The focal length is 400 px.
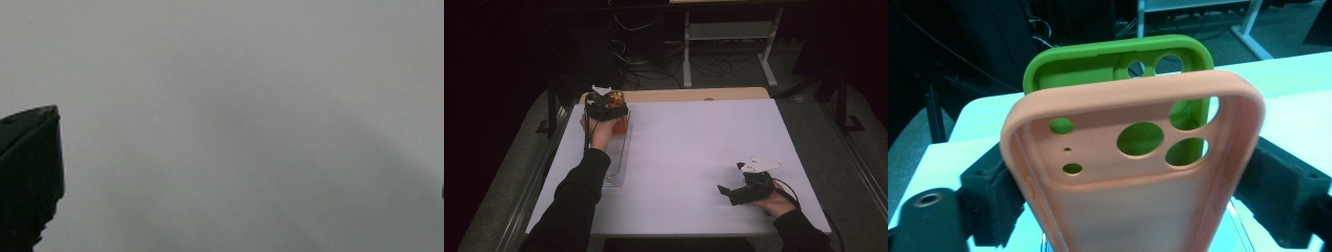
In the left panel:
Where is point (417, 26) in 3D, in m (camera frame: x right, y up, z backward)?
(0.093, 0.047, -0.186)

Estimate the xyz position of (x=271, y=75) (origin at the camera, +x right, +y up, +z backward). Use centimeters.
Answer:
(2.1, 2.2, -17.1)

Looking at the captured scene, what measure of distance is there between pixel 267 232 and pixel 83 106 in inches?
3.52

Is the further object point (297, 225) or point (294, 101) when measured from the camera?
point (294, 101)

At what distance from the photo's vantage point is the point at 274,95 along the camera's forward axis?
166 millimetres

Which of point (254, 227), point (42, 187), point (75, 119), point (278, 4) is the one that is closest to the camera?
point (42, 187)

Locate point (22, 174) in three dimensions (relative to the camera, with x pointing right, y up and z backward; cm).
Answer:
(-3.7, -0.9, -7.4)

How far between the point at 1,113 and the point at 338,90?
0.141 metres

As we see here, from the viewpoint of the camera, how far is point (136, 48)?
18.2 centimetres

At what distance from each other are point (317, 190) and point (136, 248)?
6.5 cm

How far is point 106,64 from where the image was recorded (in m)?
0.176

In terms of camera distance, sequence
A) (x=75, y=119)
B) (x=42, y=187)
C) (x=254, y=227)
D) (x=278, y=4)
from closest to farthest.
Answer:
(x=42, y=187) → (x=254, y=227) → (x=75, y=119) → (x=278, y=4)

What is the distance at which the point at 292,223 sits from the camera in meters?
0.137

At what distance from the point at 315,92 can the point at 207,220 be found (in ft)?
0.228

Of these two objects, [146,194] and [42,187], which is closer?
[42,187]

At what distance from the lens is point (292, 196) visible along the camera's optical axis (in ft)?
0.466

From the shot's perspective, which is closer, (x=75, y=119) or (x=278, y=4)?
(x=75, y=119)

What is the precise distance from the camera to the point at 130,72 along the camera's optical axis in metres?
0.174

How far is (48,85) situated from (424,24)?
0.176m

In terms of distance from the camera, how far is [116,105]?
0.164 metres

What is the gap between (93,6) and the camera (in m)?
0.198

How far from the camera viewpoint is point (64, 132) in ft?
0.517

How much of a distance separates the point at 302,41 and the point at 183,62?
0.183 ft
